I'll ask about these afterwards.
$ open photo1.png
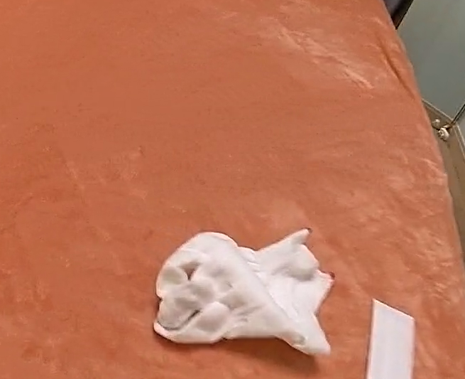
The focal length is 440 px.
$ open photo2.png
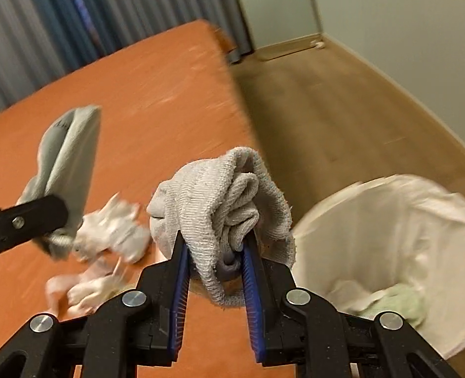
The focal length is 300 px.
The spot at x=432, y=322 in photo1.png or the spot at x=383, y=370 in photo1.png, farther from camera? That would be the spot at x=432, y=322 in photo1.png.
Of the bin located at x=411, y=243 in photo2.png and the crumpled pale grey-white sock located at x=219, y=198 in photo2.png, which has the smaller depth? The crumpled pale grey-white sock is nearer.
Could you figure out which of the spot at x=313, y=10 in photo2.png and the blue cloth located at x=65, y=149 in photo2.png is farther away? the spot at x=313, y=10 in photo2.png
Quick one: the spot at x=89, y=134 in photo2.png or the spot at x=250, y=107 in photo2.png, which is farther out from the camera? It would be the spot at x=250, y=107 in photo2.png.
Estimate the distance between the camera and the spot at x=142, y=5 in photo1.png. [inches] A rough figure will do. 20 inches or so.
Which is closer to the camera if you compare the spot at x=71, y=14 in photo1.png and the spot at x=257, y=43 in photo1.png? The spot at x=71, y=14 in photo1.png is in front.
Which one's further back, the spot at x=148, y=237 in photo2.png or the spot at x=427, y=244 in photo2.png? The spot at x=148, y=237 in photo2.png is the farther one.
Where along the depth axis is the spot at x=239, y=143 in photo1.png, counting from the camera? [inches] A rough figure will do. About 16 inches.
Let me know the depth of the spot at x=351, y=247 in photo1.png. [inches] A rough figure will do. Looks like 14 inches.
